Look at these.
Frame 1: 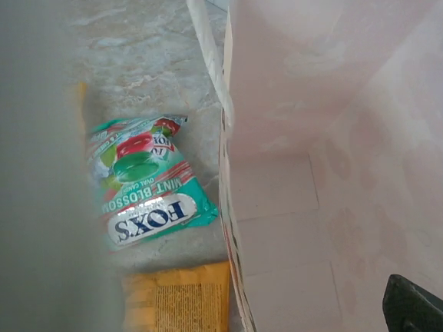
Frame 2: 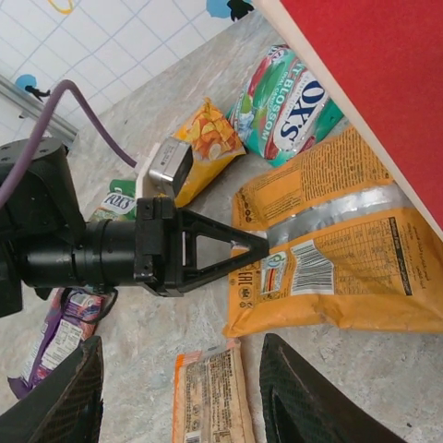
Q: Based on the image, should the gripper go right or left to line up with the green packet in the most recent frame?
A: left
